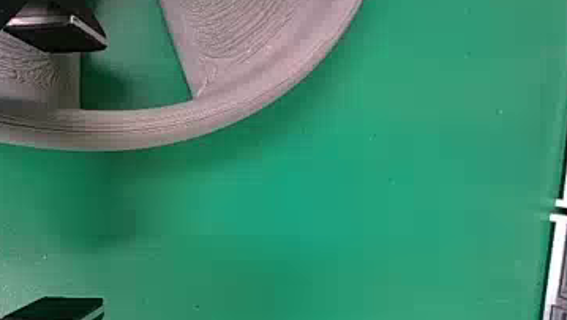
(1) Give me the depth of point (106, 0). [inches] Tell me briefly.
Solution: Estimated at 6.8 in.
(2) Give me the depth of point (428, 123). [inches] Tell me briefly.
Solution: Estimated at 10.6 in.
(3) Give me the depth of point (311, 197). [inches] Tell me briefly.
Solution: Estimated at 8.8 in.
(4) Give me the depth of point (476, 197). [inches] Tell me briefly.
Solution: Estimated at 11.7 in.
(5) Give me the depth of point (526, 298). [inches] Tell me briefly.
Solution: Estimated at 13.1 in.
(6) Give me the depth of point (228, 241). [inches] Tell me briefly.
Solution: Estimated at 7.9 in.
(7) Looking at this photo, what's the depth of point (534, 265)? [inches] Tell me briefly.
Solution: About 13.3 in from the camera.
